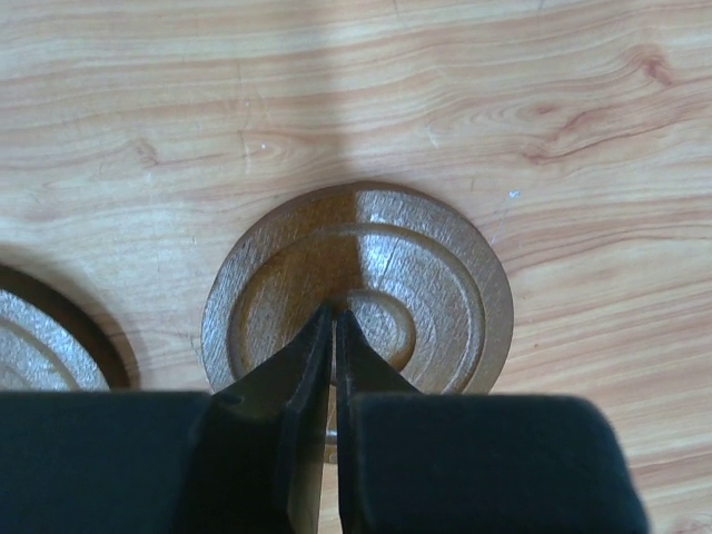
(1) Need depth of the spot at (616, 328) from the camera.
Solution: 0.174 m.
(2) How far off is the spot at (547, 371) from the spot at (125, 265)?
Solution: 0.166 m.
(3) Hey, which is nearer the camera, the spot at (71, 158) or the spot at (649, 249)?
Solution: The spot at (71, 158).
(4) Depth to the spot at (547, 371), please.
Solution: 0.178 m.
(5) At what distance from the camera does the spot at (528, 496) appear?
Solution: 0.029 m.
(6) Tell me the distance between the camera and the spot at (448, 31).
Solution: 0.126 m.
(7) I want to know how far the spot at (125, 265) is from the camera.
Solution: 0.142 m.
